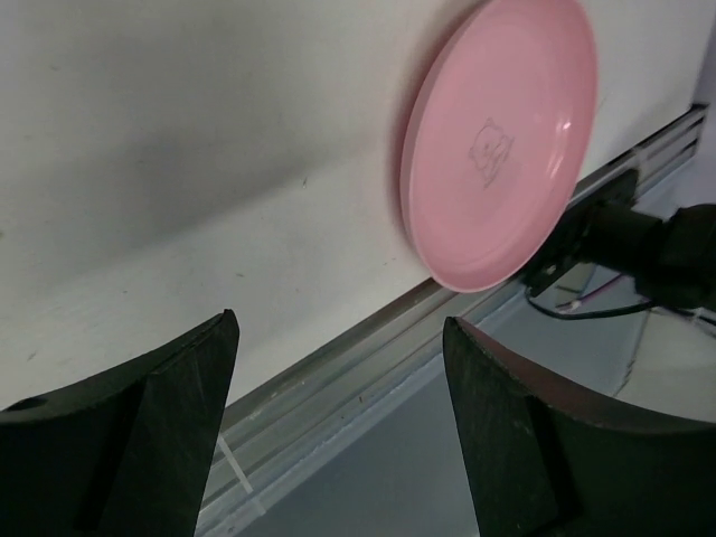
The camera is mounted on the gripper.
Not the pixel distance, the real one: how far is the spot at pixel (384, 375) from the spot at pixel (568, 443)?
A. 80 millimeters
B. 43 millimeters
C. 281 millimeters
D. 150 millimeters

C. 281 millimeters

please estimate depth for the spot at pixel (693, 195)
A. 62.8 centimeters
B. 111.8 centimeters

A. 62.8 centimeters

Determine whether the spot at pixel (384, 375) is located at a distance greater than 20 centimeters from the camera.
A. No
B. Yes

B. Yes

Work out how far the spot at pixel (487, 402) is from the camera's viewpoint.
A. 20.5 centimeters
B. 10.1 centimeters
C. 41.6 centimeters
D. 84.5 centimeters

B. 10.1 centimeters

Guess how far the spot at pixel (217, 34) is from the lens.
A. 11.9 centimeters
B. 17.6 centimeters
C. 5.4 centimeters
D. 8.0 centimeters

B. 17.6 centimeters

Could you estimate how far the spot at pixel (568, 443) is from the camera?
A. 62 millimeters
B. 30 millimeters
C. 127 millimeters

A. 62 millimeters

